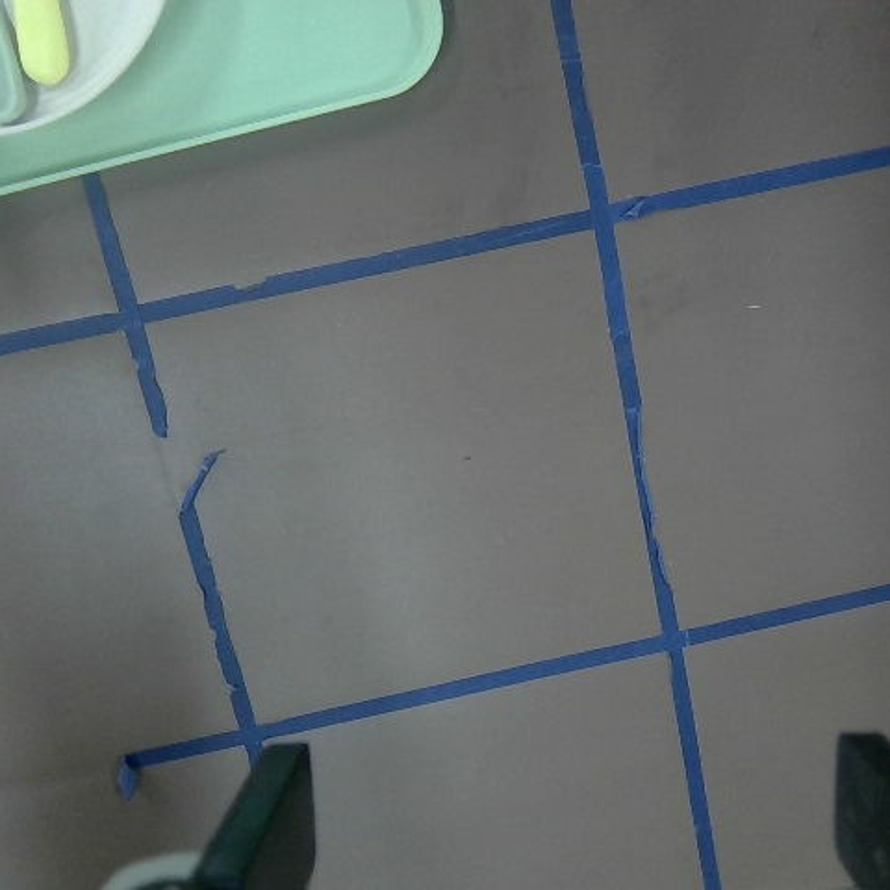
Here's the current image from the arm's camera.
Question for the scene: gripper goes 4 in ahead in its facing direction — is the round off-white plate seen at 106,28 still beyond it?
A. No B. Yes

B.

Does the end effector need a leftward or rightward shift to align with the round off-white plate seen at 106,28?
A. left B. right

A.

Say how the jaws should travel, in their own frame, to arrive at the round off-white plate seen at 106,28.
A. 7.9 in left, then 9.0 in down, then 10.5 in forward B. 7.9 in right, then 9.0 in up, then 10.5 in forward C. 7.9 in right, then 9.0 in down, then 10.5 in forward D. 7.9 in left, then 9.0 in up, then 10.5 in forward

D.

